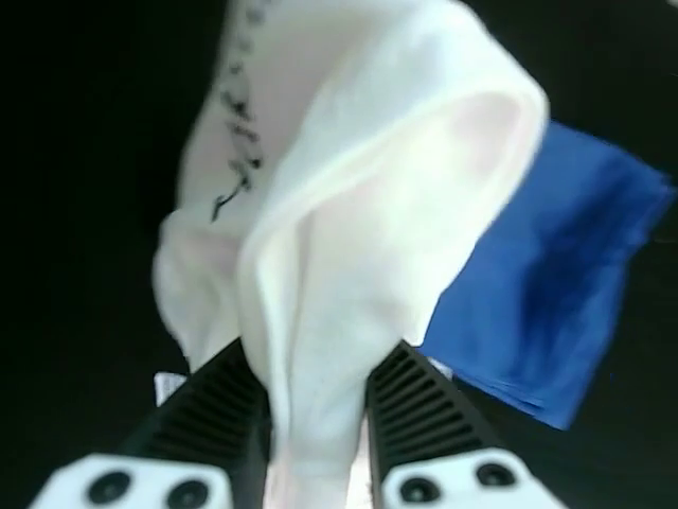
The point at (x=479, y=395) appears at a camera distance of 28.4 centimetres.
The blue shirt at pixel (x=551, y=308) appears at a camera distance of 28.0 centimetres.
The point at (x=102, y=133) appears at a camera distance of 24.3 centimetres.
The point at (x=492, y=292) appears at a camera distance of 27.4 centimetres.
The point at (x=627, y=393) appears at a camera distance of 30.4 centimetres.
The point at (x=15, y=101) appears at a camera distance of 23.5 centimetres.
